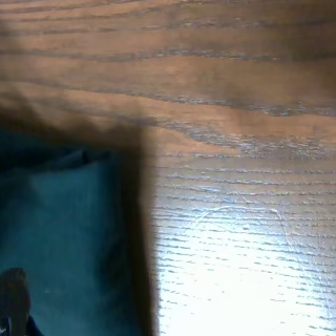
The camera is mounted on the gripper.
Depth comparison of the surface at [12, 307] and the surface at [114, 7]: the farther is the surface at [114, 7].
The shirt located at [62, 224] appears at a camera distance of 7.4 inches.
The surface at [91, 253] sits 7.3 inches from the camera.
